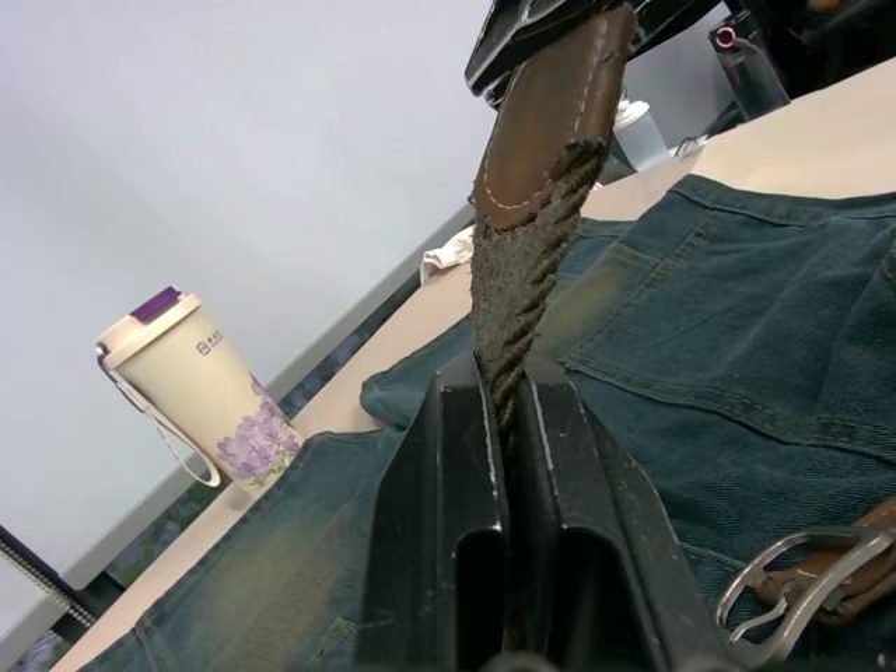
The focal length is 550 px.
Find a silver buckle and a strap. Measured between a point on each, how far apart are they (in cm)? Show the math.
Silver buckle: at (870, 542), depth ≈ 13.7 cm
Strap: at (872, 581), depth ≈ 13.2 cm
Difference in the image plane ≈ 0.8 cm
Depth difference = 13.7 − 13.2 = 0.5 cm
Distance = √(difference in the image plane² + depth difference²) = √(0.8² + 0.5²) = 0.9 cm
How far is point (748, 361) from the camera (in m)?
0.243
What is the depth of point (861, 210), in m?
0.284
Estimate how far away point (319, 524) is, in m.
0.355
